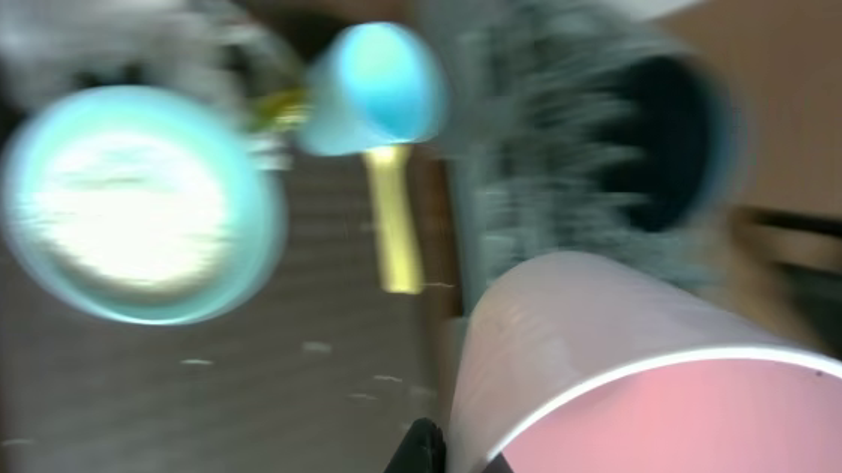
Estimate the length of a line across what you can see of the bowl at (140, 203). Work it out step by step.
Actual size ≈ 12.0 cm
Edges: (141, 86), (141, 323)
Size in pixels = 323 - 86 = 237 px
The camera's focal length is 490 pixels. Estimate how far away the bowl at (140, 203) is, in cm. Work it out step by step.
Depth = focal length × actual size / size in pixels = 490 × 12.0 / 237 = 24.8 cm
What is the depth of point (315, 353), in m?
0.352
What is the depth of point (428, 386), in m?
0.430
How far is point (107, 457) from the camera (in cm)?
25.8
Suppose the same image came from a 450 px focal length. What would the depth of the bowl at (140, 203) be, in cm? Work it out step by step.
Depth = focal length × actual size / size in pixels = 450 × 12.0 / 237 = 22.8 cm
